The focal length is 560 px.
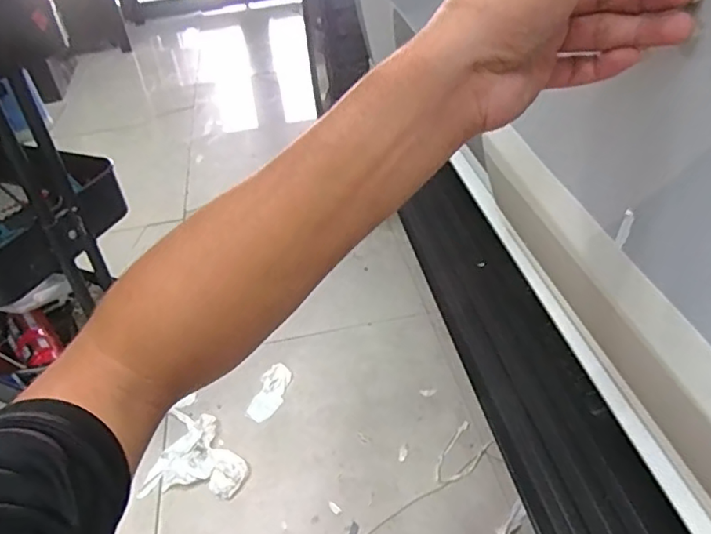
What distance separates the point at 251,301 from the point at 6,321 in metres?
1.08

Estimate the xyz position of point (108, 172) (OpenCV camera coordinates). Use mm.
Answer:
(-413, -156, 934)

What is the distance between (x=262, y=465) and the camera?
1044 mm

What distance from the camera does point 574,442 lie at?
0.60 metres

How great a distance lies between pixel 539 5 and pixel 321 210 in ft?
0.44

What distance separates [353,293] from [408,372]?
350 mm

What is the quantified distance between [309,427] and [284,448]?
0.07 m

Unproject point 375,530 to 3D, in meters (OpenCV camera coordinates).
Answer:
(0.033, 0.447, 0.927)

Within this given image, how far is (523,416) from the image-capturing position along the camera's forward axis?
0.63 metres

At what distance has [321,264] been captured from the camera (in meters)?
0.32

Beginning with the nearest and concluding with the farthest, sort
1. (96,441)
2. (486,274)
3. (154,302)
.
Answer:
(96,441)
(154,302)
(486,274)

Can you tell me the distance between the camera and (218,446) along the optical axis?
1.07 meters

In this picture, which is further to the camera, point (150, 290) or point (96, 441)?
point (150, 290)

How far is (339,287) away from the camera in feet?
4.90

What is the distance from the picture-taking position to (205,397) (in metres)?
1.20

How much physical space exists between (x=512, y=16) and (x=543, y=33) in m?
0.02

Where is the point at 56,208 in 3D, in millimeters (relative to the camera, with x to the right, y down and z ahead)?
(-451, -85, 836)

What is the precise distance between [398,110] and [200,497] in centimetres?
92.4

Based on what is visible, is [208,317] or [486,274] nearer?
[208,317]

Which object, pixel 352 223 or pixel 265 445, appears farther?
pixel 265 445

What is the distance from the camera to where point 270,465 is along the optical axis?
104.5 centimetres

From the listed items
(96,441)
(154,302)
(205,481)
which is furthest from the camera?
(205,481)

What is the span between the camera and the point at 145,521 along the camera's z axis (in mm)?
960
